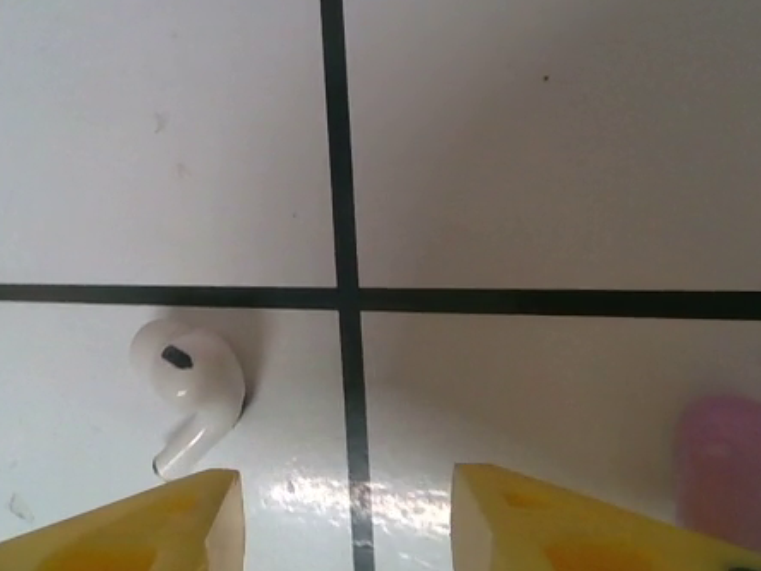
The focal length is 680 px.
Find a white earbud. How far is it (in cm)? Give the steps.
Location: (189, 364)
Edges: (176, 321), (205, 452)
Size in the image = √((205 − 176)² + (452 − 321)²) = 134 px
Physical size ≈ 2.5 cm
Distance = focal length × physical size / size in the image = 680 × 2.5 / 134 = 12.7 cm
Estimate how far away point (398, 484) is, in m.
0.11
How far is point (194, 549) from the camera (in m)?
0.07
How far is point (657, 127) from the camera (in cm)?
9.2
